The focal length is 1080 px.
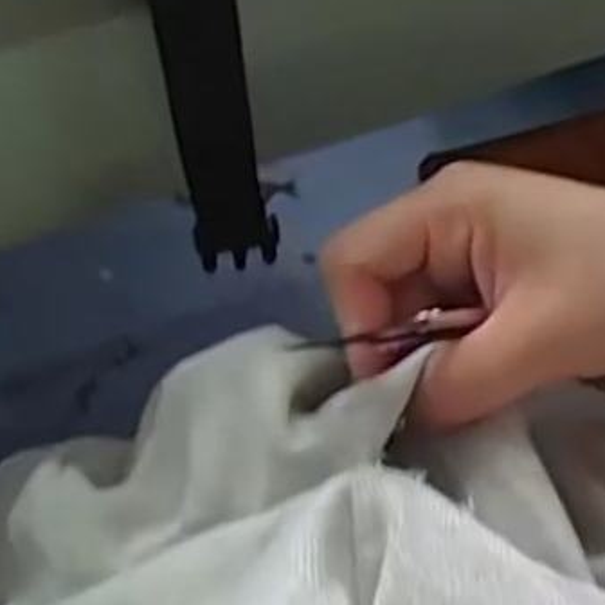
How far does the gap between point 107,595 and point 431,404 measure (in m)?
0.099

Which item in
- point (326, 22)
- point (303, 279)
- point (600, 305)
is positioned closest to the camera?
point (600, 305)

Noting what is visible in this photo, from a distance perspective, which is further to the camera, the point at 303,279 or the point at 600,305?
the point at 303,279

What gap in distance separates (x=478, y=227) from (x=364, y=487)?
0.261 feet

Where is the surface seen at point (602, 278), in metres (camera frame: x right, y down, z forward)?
(0.082, -0.007, 0.289)

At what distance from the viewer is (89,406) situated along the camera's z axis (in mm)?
1041

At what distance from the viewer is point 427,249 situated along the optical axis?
305 millimetres

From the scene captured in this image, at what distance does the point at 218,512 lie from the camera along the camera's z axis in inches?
11.32

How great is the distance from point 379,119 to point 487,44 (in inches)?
2.11

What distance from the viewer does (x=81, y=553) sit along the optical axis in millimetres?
298

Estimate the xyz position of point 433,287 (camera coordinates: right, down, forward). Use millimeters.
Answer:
(38, -4, 315)

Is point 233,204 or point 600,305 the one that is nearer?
point 600,305

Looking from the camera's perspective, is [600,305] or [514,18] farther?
[514,18]

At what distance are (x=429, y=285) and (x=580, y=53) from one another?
0.189 metres

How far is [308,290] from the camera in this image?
1.101 meters

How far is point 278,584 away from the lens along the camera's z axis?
0.846 ft

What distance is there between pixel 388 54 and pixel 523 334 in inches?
6.69

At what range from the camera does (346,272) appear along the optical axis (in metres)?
0.305

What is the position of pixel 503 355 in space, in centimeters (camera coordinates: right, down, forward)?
(5.5, 1.4, 29.0)

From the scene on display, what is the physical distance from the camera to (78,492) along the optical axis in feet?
1.017

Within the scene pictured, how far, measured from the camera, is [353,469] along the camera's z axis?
27.8 cm

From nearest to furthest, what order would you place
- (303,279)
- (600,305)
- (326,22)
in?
(600,305) → (326,22) → (303,279)

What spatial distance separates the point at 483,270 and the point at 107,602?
0.442 ft
